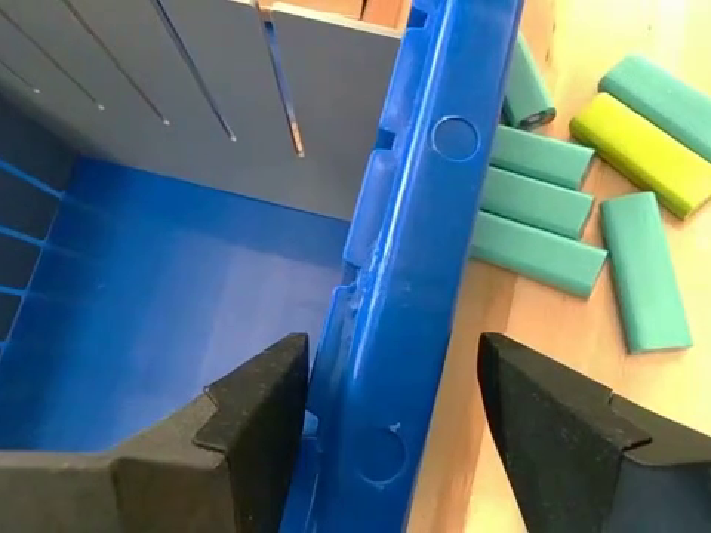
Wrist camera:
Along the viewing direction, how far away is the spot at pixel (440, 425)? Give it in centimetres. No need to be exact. Around 25 centimetres.
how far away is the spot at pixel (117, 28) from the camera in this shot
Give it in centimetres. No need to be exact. Estimated at 17 centimetres.
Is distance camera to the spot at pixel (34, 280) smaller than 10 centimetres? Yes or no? No.
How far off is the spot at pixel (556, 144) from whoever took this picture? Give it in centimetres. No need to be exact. Its depth is about 26 centimetres.
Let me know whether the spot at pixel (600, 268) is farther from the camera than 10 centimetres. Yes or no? Yes.
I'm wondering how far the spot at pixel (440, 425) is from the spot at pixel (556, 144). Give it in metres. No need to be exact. Around 0.16 metres, point to point.
